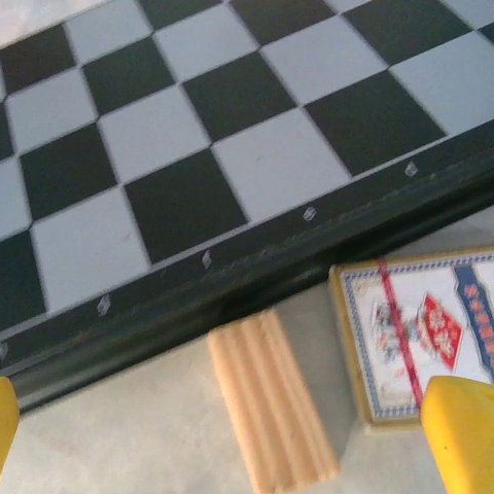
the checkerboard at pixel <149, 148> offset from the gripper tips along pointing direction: 10.1 centimeters
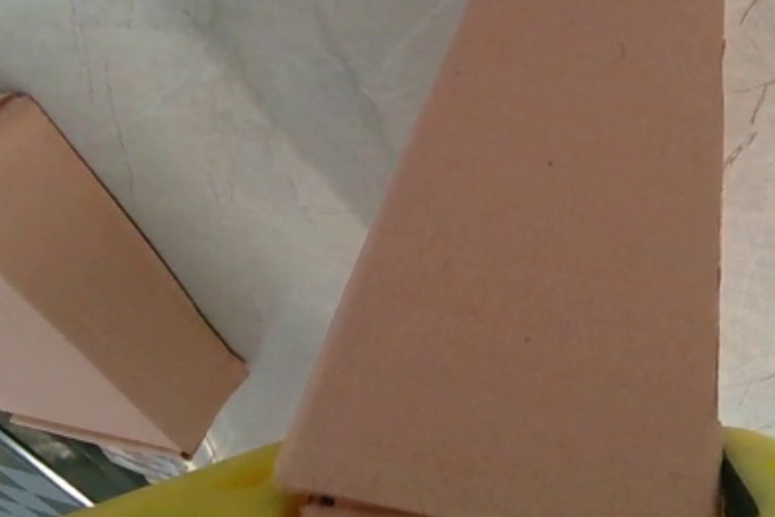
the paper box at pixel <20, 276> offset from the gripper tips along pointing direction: 12.6 centimeters
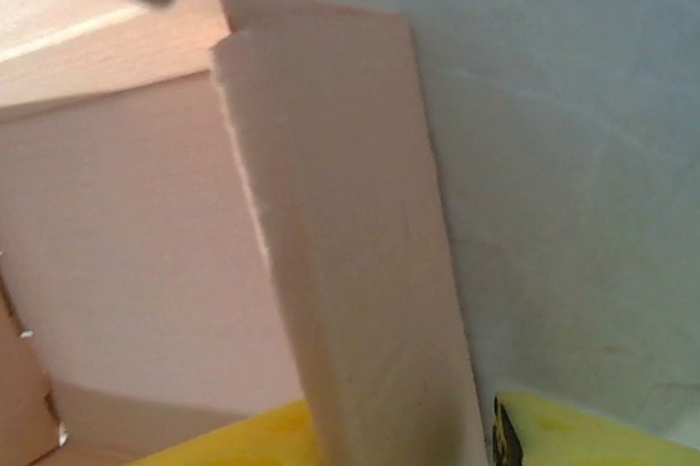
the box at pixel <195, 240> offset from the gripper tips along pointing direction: 4.1 centimeters
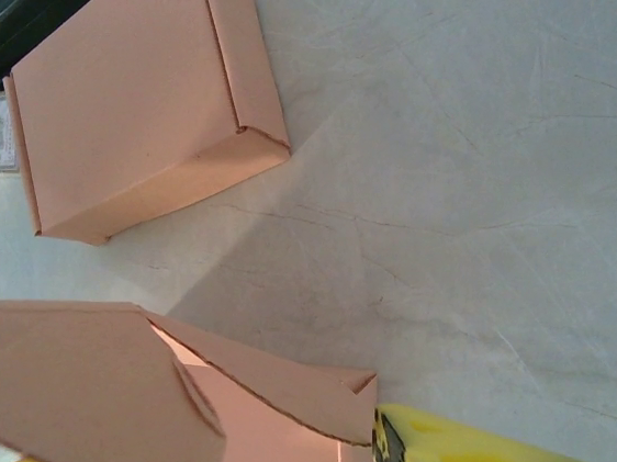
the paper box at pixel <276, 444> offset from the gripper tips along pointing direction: 8.7 centimeters
